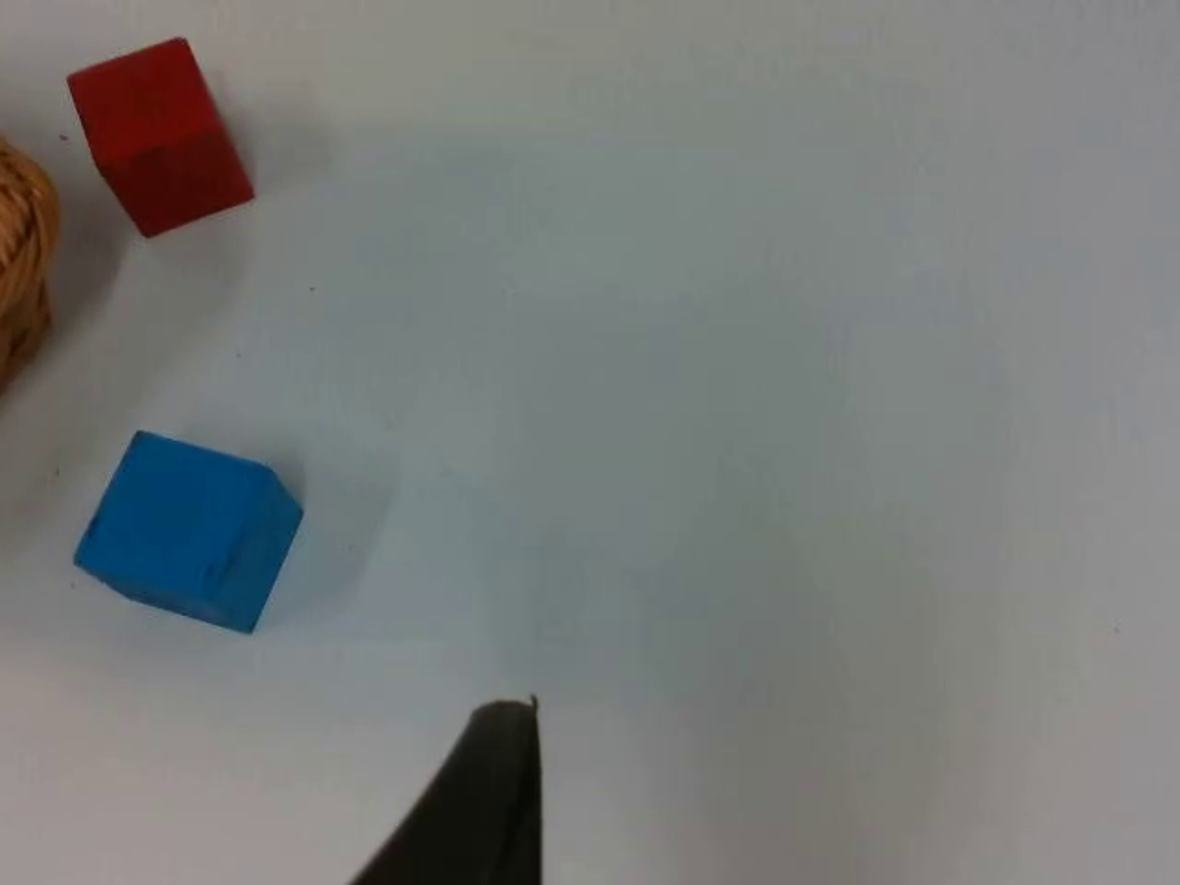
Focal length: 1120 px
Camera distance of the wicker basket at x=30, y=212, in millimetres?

393 mm.

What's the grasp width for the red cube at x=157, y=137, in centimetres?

4.7 cm.

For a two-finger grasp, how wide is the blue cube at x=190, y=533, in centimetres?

6.5 cm.

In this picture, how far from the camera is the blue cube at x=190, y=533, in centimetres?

36.8 cm.

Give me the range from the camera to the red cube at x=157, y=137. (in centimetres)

42.7 cm.

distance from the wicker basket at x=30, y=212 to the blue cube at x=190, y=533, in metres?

0.130 m.

